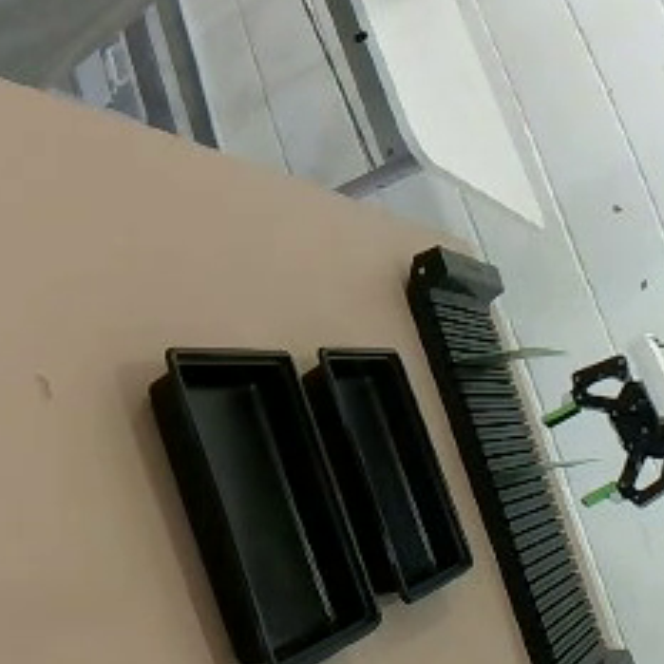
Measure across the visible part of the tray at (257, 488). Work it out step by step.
True size ≈ 18.9 cm
Edge pixels: (211, 352), (317, 662)
Size in pixels = √((317 − 211)² + (662 − 352)²) = 328 px
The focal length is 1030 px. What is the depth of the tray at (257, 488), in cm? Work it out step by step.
Distance = focal length × true size ÷ size in pixels = 1030 × 18.9 ÷ 328 = 59.4 cm
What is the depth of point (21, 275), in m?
0.49
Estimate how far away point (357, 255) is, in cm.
90.0
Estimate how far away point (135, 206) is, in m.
0.61
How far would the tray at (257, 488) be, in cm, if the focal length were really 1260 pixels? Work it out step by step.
Distance = focal length × true size ÷ size in pixels = 1260 × 18.9 ÷ 328 = 72.6 cm
